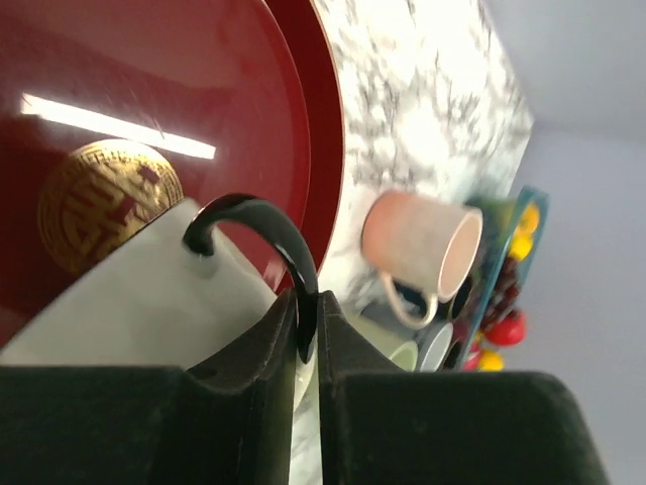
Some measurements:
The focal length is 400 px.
the task mug @ (420, 241) grip opening = 11 centimetres
camera depth of the red plate @ (194, 80) = 20 centimetres
Euclidean the red plate @ (194, 80)–the task mug @ (420, 241) = 22 centimetres
